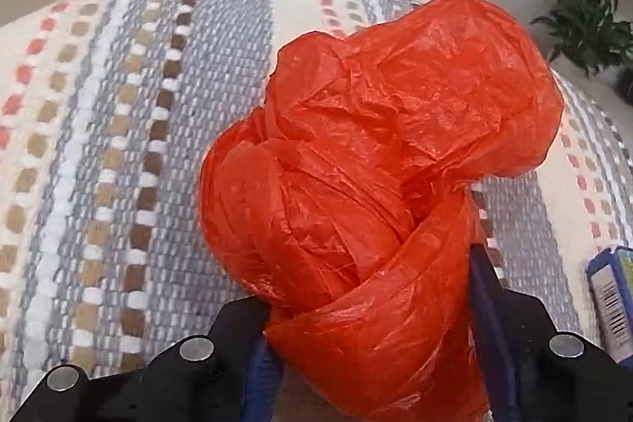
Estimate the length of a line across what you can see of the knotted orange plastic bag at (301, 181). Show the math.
Actual size ≈ 7.2 cm
Endpoints: (204, 157), (479, 226)
Size in pixels = sqrt((479 - 204)^2 + (226 - 157)^2) = 284 px
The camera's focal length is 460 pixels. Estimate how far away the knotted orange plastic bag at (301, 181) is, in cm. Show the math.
Distance = focal length * actual size / size in pixels = 460 * 7.2 / 284 = 11.7 cm
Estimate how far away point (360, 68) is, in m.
0.121
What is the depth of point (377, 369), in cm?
8.6
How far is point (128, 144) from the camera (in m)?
0.140
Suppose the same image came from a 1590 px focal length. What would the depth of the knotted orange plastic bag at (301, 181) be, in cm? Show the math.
Distance = focal length * actual size / size in pixels = 1590 * 7.2 / 284 = 40.3 cm
